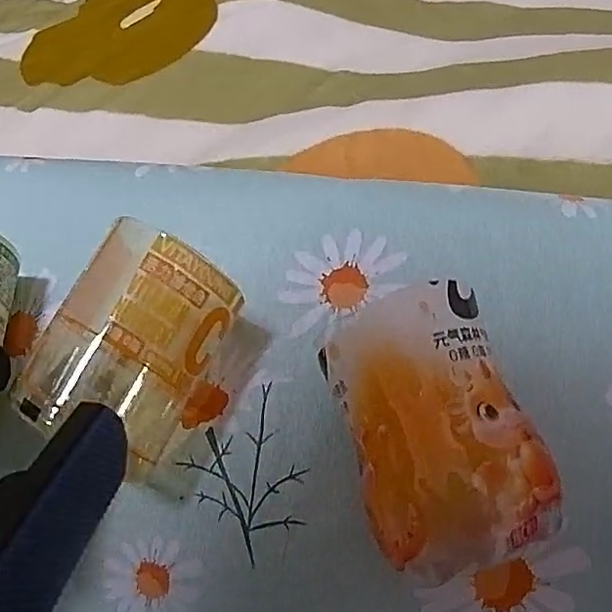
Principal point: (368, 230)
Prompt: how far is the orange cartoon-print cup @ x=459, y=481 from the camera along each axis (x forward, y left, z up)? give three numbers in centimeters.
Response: (15.5, -2.4, -6.6)

